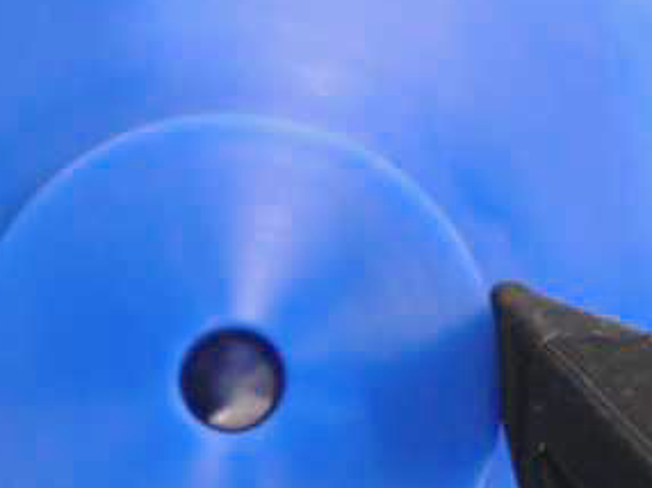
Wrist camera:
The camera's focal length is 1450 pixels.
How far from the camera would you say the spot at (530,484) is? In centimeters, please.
About 14.9cm
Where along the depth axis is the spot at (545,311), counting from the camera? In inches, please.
About 5.9in
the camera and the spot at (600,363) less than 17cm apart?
Yes
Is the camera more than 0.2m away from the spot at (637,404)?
No
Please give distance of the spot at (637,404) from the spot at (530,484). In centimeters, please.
About 2.9cm
